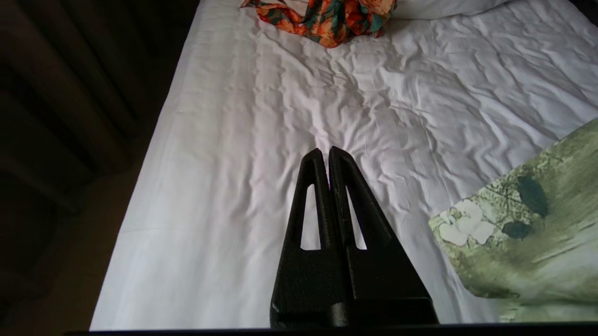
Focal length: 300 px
Measured from the camera, the spot at pixel (191, 314) is 43.3cm away.
Of the spot at pixel (73, 282) and the spot at pixel (568, 129), the lower depth value goes to the spot at pixel (568, 129).
From where the picture was taken, the spot at pixel (238, 210) is about 53.2cm away.
From the lens, the spot at pixel (580, 64) is about 72.8cm away.
Along the camera's viewing axis, the spot at pixel (357, 95) is 70.3cm out.
The camera's distance to the spot at pixel (139, 257) comes out to 48.6cm.
